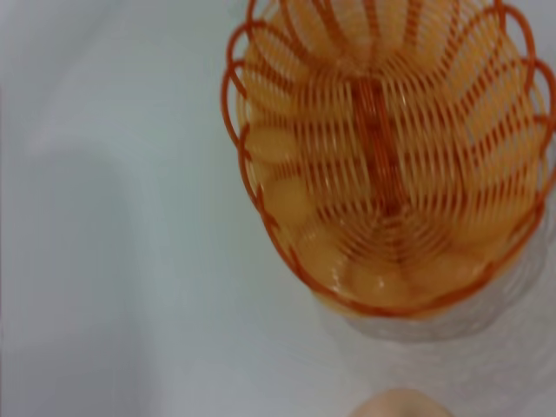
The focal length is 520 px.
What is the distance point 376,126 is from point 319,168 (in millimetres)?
35

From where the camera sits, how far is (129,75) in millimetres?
325

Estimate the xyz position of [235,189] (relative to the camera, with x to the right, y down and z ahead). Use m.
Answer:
(-0.026, -0.011, 0.284)

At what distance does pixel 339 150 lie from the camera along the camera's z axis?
254 mm

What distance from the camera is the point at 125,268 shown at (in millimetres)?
273

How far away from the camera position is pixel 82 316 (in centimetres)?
26.6

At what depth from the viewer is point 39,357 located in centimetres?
26.0

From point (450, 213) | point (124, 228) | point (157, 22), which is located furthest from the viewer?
point (157, 22)

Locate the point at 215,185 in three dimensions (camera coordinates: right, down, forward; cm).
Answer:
(-3.8, -1.3, 28.6)

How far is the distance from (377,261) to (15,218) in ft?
0.655

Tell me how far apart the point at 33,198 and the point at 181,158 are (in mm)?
85

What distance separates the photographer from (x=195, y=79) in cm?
31.8

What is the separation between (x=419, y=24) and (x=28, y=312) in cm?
24.6

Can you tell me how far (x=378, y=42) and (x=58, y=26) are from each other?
0.213m

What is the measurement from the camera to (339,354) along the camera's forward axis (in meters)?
0.243

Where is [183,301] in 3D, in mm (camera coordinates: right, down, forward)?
(-50, 45, 263)

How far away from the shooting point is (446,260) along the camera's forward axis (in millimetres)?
228

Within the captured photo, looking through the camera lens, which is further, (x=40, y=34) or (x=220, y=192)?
(x=40, y=34)

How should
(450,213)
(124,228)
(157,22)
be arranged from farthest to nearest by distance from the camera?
(157,22) > (124,228) > (450,213)

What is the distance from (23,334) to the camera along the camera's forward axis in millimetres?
266

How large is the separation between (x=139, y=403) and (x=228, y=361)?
45mm

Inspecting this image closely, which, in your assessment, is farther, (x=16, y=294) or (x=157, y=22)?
(x=157, y=22)
